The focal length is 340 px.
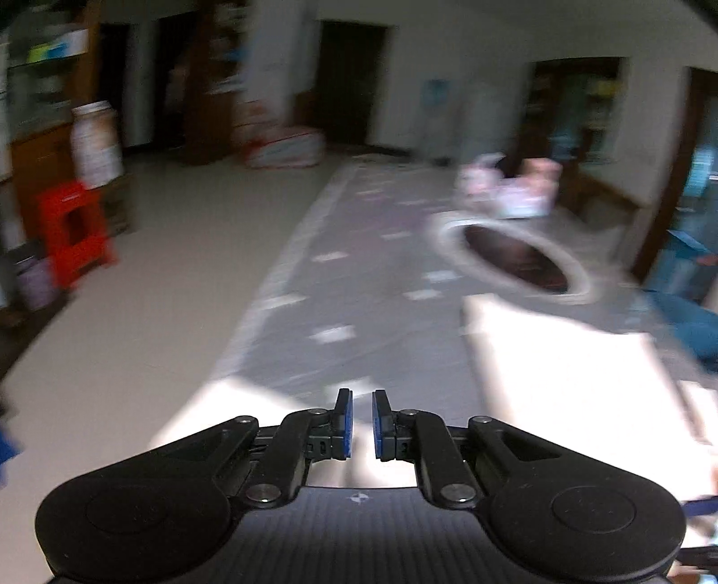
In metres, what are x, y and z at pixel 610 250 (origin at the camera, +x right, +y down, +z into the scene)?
(2.096, -0.548, 2.194)

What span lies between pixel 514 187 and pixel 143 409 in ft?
4.014

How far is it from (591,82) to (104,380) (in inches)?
177.87

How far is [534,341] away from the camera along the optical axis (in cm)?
31.8

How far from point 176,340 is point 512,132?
4.864 m

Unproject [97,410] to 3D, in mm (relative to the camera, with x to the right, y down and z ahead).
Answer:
(-865, 310, 806)

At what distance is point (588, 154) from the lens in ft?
7.889

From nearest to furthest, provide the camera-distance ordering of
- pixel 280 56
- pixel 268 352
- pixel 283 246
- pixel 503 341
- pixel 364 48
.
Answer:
pixel 268 352, pixel 503 341, pixel 283 246, pixel 280 56, pixel 364 48

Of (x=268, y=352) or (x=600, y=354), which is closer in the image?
(x=268, y=352)

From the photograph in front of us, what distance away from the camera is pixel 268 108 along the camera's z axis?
3.333 meters

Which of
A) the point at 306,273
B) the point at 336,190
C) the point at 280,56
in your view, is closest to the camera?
the point at 306,273

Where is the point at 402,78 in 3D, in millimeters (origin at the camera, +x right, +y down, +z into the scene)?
(564, -3260, 3727)

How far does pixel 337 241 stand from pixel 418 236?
5.38 inches

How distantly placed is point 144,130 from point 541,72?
5.415 meters

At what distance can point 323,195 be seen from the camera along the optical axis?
2.560 metres

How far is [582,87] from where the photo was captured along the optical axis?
2562 millimetres

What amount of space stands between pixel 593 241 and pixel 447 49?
4370 mm

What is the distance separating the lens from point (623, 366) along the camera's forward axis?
0.309 meters

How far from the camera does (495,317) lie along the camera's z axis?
33.2 cm

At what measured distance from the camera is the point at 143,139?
323.3 centimetres

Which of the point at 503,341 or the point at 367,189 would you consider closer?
the point at 503,341

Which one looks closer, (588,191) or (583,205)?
(588,191)

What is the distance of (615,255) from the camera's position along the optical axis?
6.967 ft
